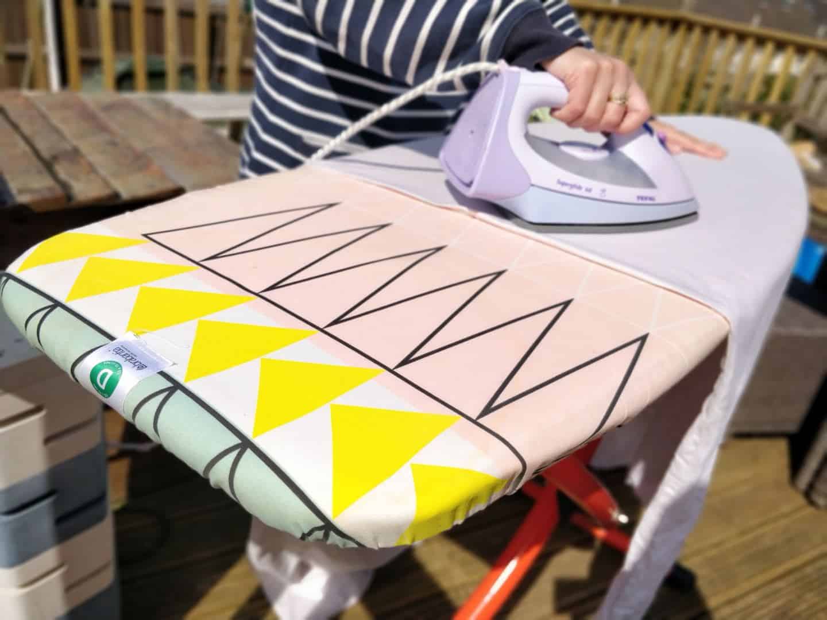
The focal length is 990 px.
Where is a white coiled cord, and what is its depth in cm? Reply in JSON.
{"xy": [400, 104], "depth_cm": 104.0}
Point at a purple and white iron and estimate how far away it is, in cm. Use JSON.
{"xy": [558, 165], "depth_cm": 101.8}
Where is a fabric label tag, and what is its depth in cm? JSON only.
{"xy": [119, 368], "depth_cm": 73.8}
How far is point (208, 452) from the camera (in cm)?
70.3
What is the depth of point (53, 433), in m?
1.016
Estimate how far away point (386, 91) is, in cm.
115.4
